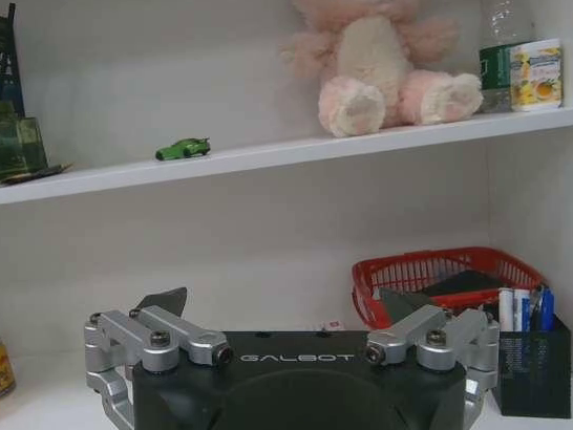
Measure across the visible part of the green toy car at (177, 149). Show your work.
Actual size ≈ 7.5 cm
Edges: (157, 152), (209, 145)
Size in the image = √((209 - 157)² + (152 - 145)²) = 52 px
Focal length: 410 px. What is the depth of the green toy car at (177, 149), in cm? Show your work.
Distance = focal length · actual size / size in the image = 410 · 7.5 / 52 = 59.1 cm
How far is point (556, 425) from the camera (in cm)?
46.4
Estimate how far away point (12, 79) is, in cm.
68.2
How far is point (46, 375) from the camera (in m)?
0.717
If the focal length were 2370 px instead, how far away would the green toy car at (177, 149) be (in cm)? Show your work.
Distance = focal length · actual size / size in the image = 2370 · 7.5 / 52 = 341.8 cm
